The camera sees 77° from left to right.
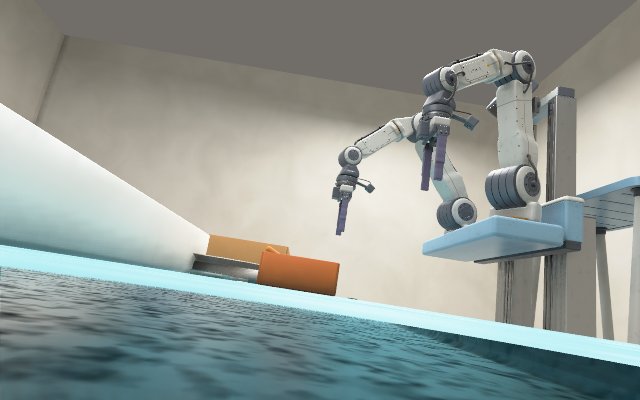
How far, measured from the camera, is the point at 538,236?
920mm

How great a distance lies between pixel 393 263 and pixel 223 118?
72.31 inches

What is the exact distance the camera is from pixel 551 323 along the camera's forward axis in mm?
1029

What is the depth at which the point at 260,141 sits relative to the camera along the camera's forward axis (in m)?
3.32

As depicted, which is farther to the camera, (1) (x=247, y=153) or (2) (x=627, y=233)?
(1) (x=247, y=153)

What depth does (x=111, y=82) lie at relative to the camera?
3358 millimetres

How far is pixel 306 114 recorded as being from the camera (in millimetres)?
3397

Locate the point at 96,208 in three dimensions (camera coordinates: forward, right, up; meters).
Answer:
(0.400, -0.224, -0.009)

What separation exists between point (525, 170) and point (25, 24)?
358.0cm

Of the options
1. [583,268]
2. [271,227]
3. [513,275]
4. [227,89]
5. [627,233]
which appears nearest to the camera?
[583,268]

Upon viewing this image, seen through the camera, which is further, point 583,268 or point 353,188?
point 353,188

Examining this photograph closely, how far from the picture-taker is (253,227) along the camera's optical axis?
3.16m

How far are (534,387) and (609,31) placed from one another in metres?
2.73

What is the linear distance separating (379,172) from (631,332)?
2462 mm

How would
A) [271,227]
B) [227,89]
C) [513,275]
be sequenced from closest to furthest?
[513,275] → [271,227] → [227,89]

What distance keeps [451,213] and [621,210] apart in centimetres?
49.2

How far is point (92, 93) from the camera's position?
3327 mm

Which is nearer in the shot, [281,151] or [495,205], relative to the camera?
[495,205]

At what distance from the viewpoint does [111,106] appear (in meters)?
3.31

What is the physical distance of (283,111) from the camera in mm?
3391

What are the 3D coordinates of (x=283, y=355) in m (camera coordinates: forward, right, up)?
(0.374, -0.034, -0.146)

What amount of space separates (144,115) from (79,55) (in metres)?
0.80

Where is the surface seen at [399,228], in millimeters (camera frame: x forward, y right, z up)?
(3226, 642, -230)
